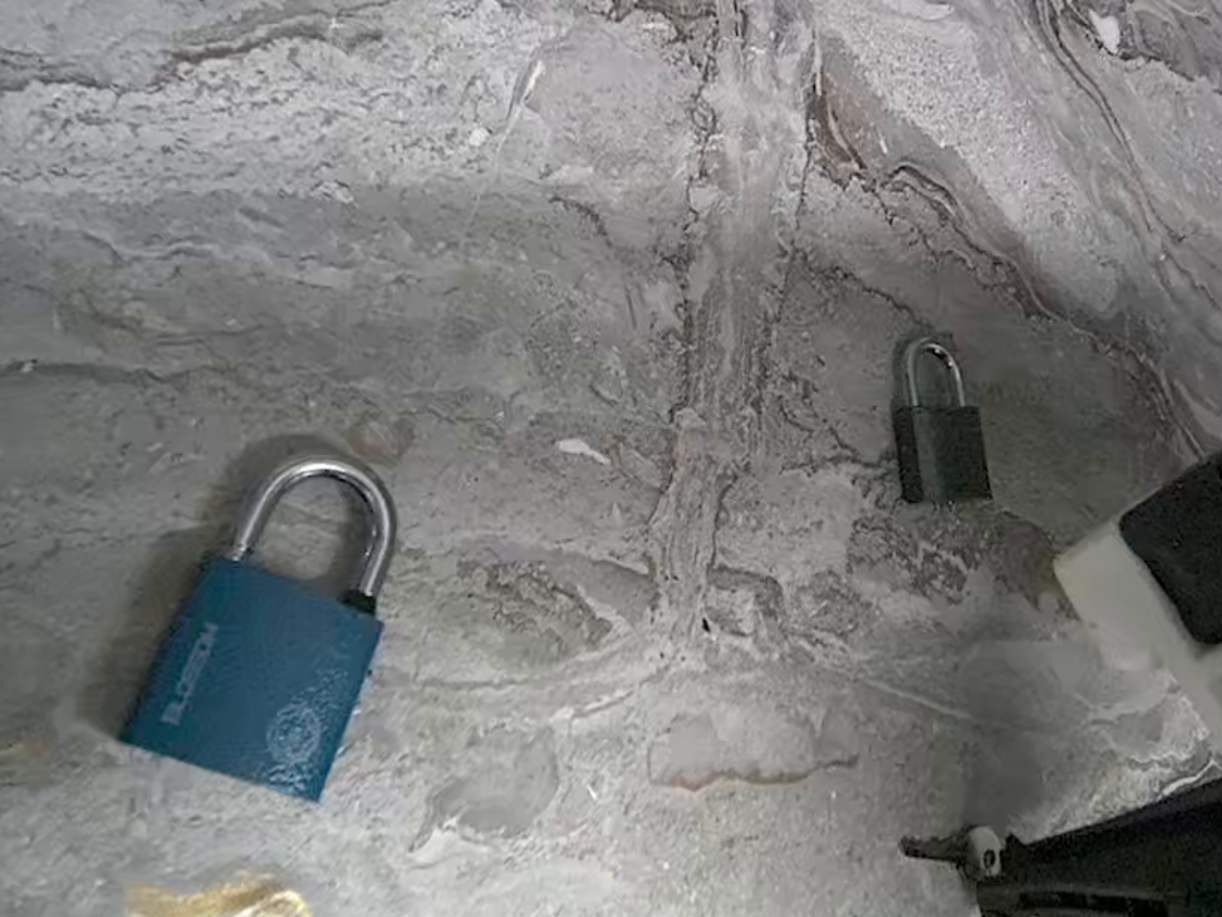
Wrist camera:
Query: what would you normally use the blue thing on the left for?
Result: locking things up securely
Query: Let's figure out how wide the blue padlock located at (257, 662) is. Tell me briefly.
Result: The blue padlock located at (257, 662) measures 3.6 centimetres across.
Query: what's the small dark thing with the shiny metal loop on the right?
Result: it's a small black padlock with a silver shackle.
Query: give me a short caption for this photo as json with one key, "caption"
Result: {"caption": "two padlocks lying on a grey marbled stone surface"}
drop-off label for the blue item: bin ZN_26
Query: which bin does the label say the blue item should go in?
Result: bin ZN_26
